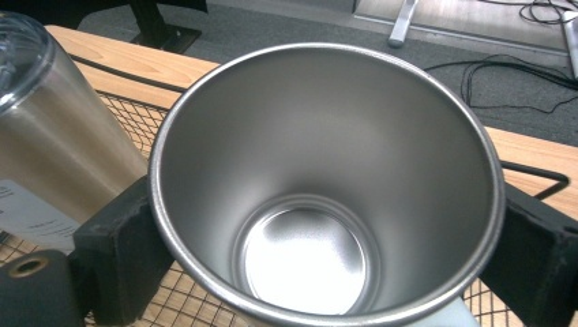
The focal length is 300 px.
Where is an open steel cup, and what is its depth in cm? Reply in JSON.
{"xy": [321, 177], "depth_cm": 12.0}
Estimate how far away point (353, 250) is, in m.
0.117
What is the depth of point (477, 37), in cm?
141.3
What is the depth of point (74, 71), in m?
0.143
